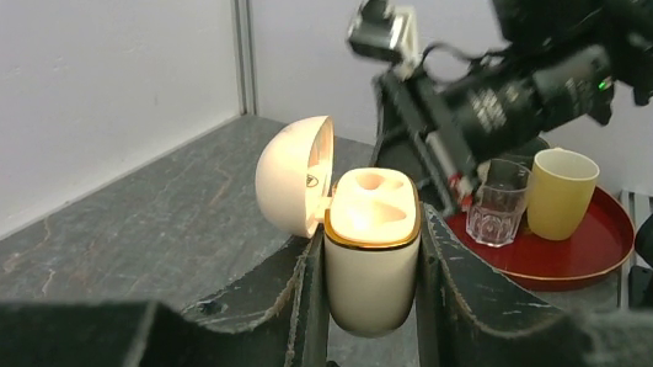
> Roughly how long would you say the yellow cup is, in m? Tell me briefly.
Roughly 0.119 m at its longest.
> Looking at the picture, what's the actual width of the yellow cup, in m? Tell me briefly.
I'd put it at 0.075 m.
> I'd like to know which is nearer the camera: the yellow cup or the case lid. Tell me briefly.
The case lid, it seems.
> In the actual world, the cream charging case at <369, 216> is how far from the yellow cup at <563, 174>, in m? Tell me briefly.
Roughly 0.575 m in a straight line.
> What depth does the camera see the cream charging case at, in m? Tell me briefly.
Its depth is about 0.112 m.
